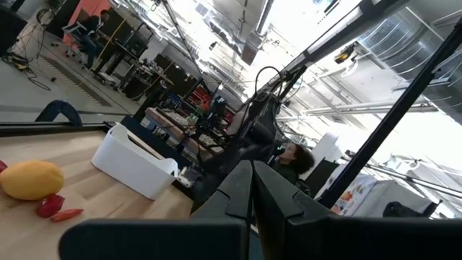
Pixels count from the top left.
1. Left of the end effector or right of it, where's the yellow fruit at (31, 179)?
Left.
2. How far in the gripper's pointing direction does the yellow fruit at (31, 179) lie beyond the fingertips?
18 cm.
